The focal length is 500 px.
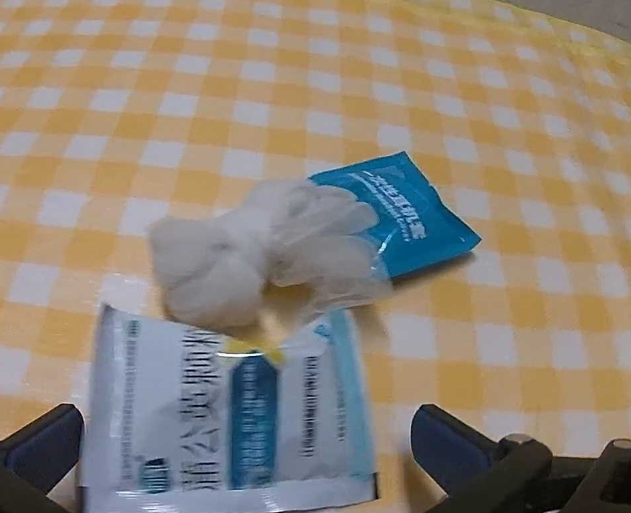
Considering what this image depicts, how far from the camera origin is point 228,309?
0.527 feet

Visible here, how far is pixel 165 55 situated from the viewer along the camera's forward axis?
27.0cm

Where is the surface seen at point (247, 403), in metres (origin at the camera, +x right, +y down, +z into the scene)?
(-0.020, 0.045, 0.146)

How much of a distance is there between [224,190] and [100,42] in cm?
15.0

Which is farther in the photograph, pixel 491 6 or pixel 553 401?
pixel 491 6

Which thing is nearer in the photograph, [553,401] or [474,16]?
[553,401]

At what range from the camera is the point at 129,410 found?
0.450 ft

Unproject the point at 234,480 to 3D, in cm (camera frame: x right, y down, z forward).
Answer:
(-2.4, 6.9, 14.0)

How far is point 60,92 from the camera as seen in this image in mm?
240

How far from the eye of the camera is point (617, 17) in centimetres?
43.4

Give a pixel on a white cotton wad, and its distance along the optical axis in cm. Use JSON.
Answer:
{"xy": [241, 261], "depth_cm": 15.8}

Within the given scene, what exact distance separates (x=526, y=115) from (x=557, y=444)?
0.208 m

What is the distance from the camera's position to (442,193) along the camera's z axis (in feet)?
0.807

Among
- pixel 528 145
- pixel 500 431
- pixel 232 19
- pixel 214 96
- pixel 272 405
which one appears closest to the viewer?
pixel 272 405

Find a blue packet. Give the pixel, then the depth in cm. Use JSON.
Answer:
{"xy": [401, 213], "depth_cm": 20.8}

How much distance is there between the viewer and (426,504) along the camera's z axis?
0.513ft

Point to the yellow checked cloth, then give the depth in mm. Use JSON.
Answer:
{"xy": [48, 127], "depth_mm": 224}

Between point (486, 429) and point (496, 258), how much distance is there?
0.085 metres

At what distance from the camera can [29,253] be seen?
0.593 ft

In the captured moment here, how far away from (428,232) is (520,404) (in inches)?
3.25
